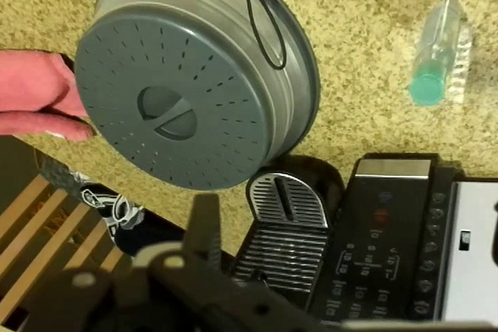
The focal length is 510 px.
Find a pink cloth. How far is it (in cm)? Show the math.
Pixel: (11, 97)
Opposite edges: (18, 133), (23, 51)
Span in pixels = sqrt((23 - 18)^2 + (133 - 51)^2) = 82 px
True span: about 10.9 cm
Distance from the camera = focal length * true span / span in pixels = 510 * 10.9 / 82 = 67.8 cm
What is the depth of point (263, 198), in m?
0.575
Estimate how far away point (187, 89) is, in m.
0.468
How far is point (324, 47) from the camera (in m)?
0.486
